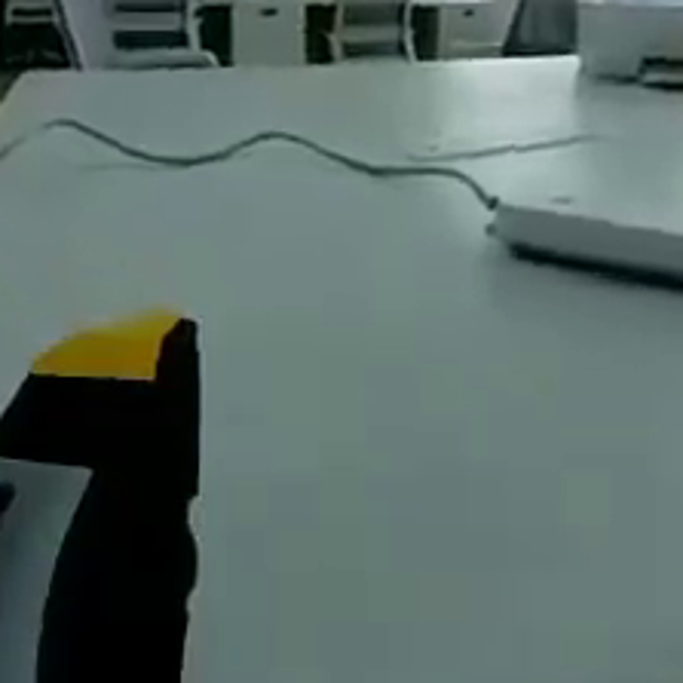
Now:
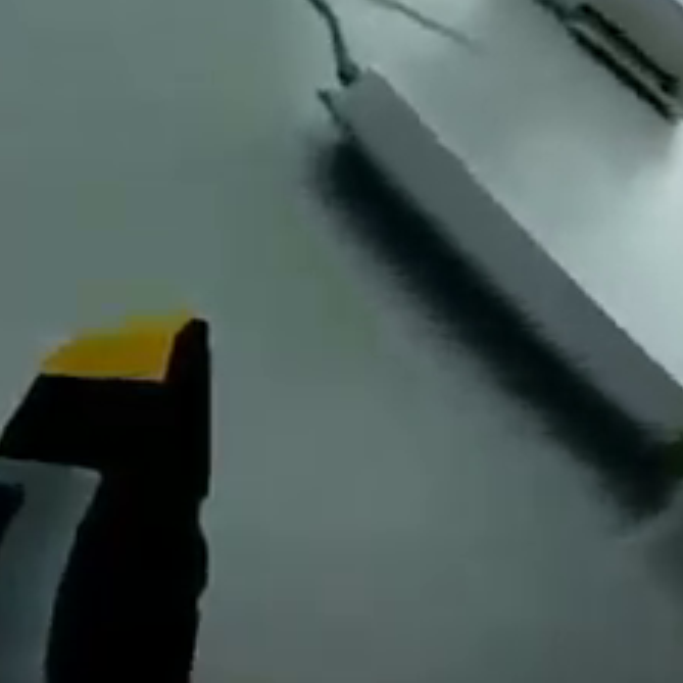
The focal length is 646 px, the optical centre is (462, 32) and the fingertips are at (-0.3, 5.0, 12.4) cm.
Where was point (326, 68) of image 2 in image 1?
[481, 212]
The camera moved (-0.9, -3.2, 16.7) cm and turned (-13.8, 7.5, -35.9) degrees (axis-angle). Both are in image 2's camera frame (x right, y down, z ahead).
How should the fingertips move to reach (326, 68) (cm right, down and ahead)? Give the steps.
Same point in image 1: (481, 212)
Lens distortion: too large to triangulate
Estimated depth ≈ 35.7 cm
Right of the camera ≈ -7.7 cm
Down from the camera ≈ 2.1 cm
From the fingertips = (right, down, depth) - fingertips = (-7.7, 2.1, 35.7) - (-0.3, 5.0, 12.4) = (-7.4, -2.9, 23.3) cm
Between the fingers? no
